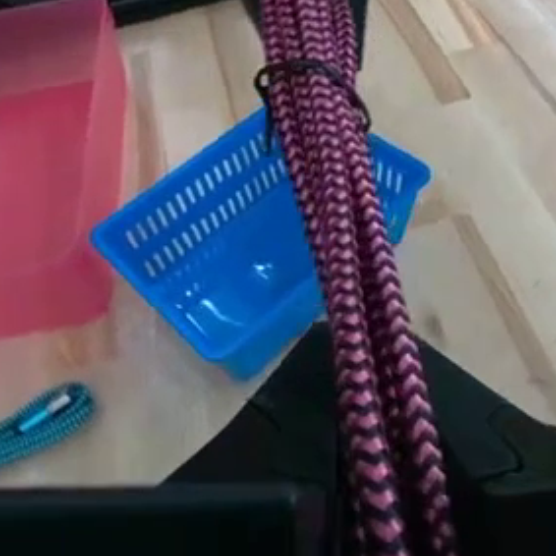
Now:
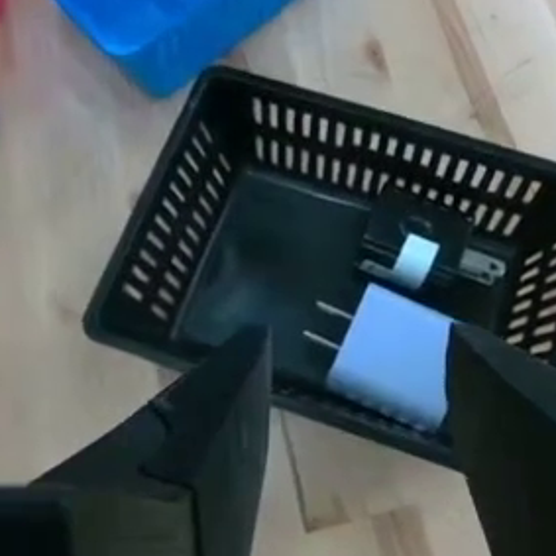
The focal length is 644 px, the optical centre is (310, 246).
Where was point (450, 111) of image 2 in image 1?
[505, 372]
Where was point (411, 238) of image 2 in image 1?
hidden
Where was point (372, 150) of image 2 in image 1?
hidden
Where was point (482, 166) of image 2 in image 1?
hidden
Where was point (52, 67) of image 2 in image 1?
[149, 354]
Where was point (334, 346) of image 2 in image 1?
out of view
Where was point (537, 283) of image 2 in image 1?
out of view
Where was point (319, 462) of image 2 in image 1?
out of view
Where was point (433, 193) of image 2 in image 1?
hidden
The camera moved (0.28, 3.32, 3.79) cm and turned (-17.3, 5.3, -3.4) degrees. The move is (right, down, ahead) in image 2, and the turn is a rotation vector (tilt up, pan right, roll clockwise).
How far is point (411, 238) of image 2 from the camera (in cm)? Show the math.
Match in image 1: hidden, so can't triangulate
Depth ~ 23.9 cm
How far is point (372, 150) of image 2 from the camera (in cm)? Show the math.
Match in image 1: hidden, so can't triangulate
Depth ~ 24.9 cm
